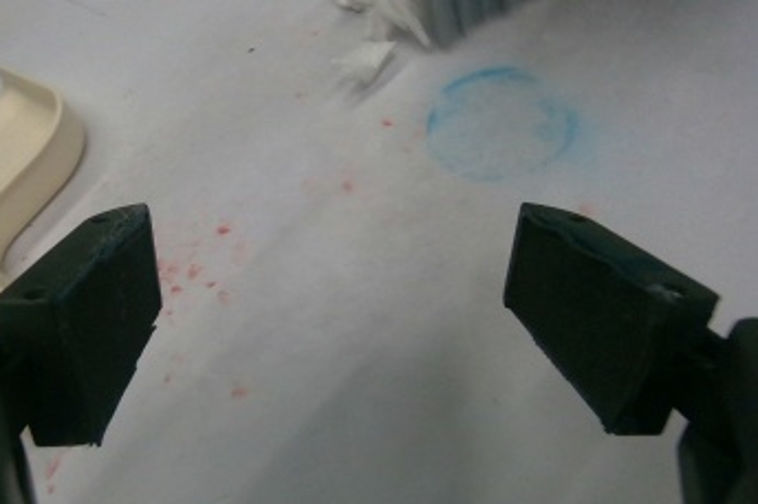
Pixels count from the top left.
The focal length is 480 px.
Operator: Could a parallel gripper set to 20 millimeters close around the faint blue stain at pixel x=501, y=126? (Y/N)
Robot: N
